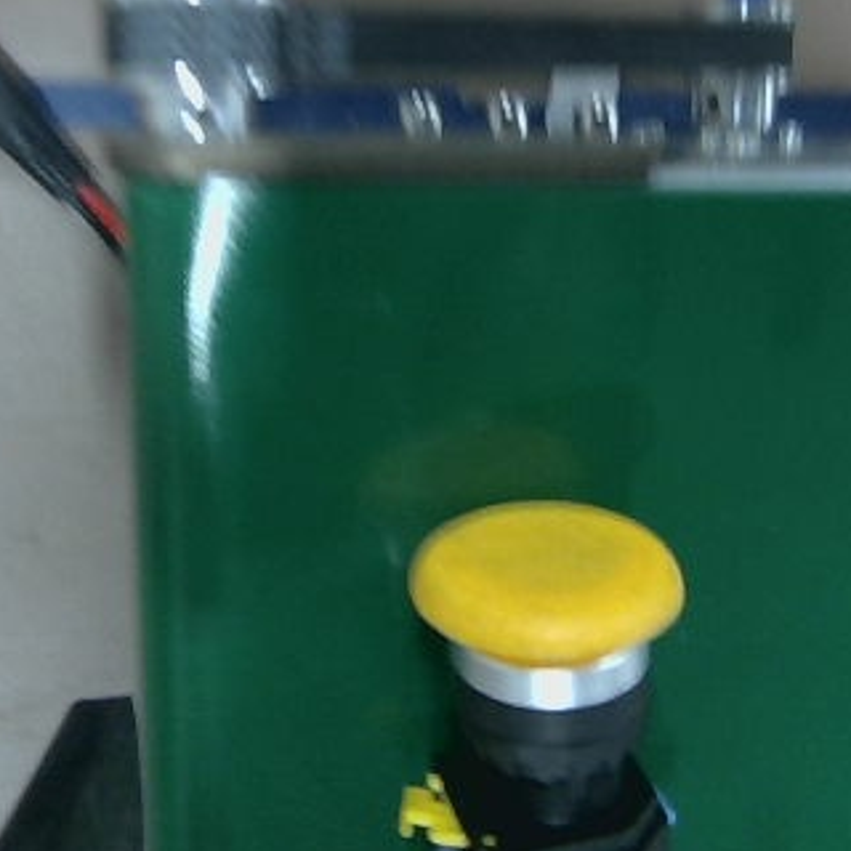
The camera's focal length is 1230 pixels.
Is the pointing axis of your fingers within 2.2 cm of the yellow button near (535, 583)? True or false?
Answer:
True
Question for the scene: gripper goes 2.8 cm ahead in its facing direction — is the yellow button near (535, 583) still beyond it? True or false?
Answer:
True
